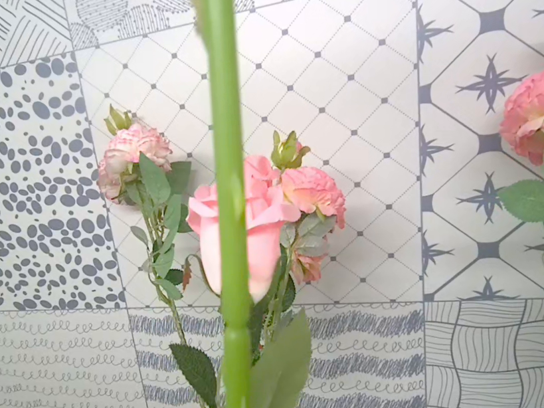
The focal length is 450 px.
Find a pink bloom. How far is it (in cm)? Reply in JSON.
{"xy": [309, 187], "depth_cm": 38.3}
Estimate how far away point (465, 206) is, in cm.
50.3
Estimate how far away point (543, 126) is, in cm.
32.9
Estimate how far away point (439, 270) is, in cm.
53.0
